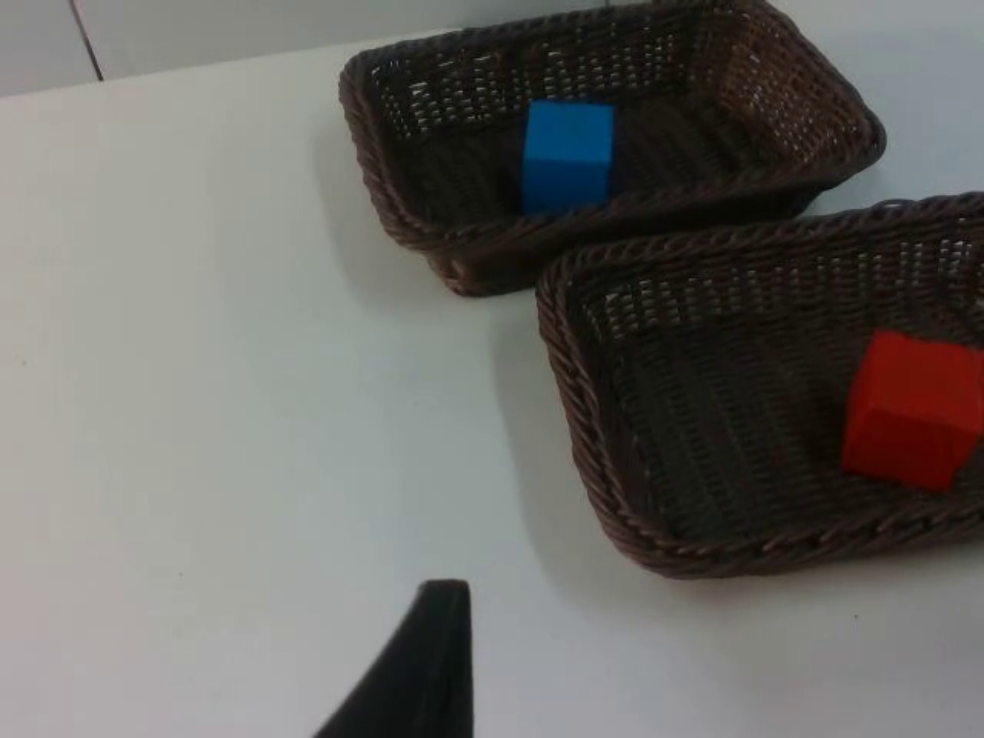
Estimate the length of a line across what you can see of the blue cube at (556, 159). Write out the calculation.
Physical size ~ 5.0 cm
Opposite edges: (521, 157), (610, 163)
Size in the image = sqrt((610 - 521)**2 + (163 - 157)**2) = 89 px
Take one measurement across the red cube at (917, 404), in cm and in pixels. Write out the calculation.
Physical size ~ 6.7 cm
Opposite edges: (902, 483), (930, 342)
Size in the image = sqrt((930 - 902)**2 + (483 - 342)**2) = 144 px
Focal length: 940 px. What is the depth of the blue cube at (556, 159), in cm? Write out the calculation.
Depth = focal length * physical size / size in the image = 940 * 5.0 / 89 = 52.8 cm
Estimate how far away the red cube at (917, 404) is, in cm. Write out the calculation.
Depth = focal length * physical size / size in the image = 940 * 6.7 / 144 = 43.7 cm
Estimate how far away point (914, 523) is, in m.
0.39
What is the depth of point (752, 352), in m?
0.51
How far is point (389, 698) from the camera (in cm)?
8.8
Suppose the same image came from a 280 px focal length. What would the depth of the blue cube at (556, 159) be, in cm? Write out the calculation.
Depth = focal length * physical size / size in the image = 280 * 5.0 / 89 = 15.7 cm
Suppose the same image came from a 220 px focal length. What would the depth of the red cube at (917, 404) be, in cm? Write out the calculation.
Depth = focal length * physical size / size in the image = 220 * 6.7 / 144 = 10.2 cm
